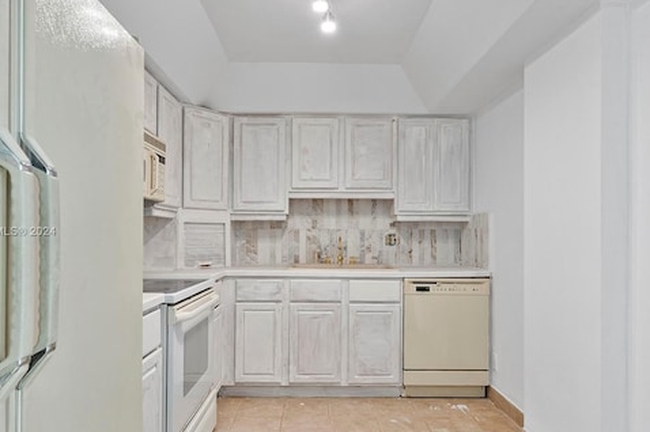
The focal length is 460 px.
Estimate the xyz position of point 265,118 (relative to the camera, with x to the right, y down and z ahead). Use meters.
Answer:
(-0.48, -0.78, 3.77)

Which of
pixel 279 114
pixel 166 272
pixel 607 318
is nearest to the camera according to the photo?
pixel 607 318

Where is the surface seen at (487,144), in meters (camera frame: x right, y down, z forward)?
(1.24, -0.54, 3.59)

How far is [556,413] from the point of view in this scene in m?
2.22

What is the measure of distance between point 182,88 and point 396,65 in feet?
5.36

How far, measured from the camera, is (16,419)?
0.70 metres

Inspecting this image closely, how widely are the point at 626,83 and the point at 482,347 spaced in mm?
2095

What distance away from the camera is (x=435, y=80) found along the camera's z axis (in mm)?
3286

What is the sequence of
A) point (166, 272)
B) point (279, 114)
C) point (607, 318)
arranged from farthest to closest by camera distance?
1. point (279, 114)
2. point (166, 272)
3. point (607, 318)

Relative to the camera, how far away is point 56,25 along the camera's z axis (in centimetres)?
84

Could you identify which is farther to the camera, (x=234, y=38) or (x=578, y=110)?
(x=234, y=38)

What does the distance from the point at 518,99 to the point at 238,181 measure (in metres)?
2.12

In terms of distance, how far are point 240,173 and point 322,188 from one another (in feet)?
2.23

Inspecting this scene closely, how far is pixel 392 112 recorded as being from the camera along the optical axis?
3729 mm

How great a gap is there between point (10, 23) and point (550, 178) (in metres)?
2.26

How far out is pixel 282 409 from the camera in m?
3.14

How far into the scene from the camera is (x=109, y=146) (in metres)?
1.07

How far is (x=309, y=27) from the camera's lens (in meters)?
3.06

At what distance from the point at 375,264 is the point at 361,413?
133 centimetres

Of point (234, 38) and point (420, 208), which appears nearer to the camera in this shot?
point (234, 38)

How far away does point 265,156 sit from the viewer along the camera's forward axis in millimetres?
3760

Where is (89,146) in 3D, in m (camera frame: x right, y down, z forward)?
(-0.49, -0.15, 0.96)
